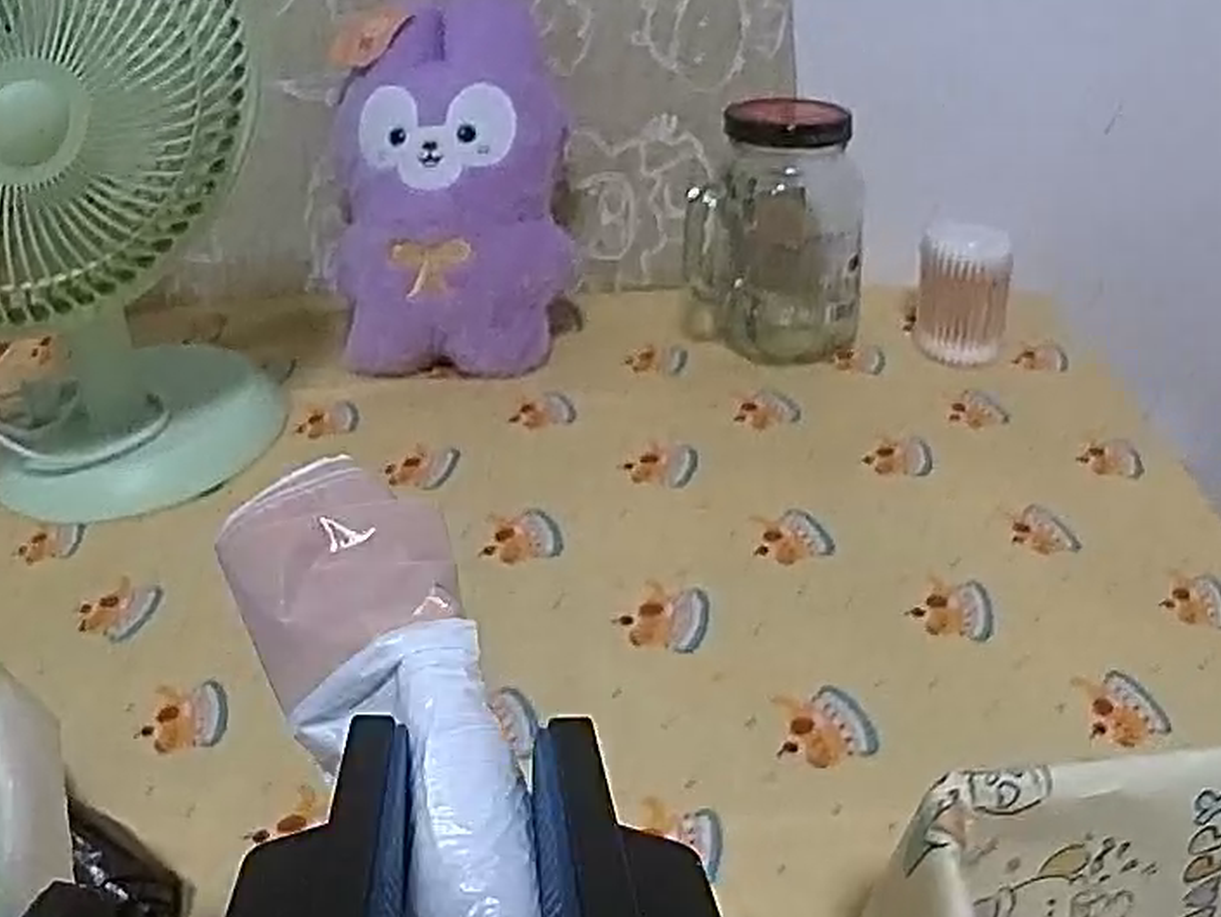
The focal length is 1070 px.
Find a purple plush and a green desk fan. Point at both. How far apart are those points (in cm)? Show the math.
Purple plush: pixel (450, 217), depth ≈ 57.1 cm
Green desk fan: pixel (26, 165), depth ≈ 38.4 cm
Gap across the image ≈ 16.7 cm
Depth gap = 57.1 - 38.4 = 18.7 cm
Total distance = √(gap across the image² + depth gap²) = √(16.7² + 18.7²) = 25.1 cm
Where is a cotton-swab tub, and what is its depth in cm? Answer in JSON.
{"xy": [969, 294], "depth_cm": 55.3}
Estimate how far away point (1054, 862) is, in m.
0.207
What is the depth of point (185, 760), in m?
0.373
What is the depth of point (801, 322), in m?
0.571
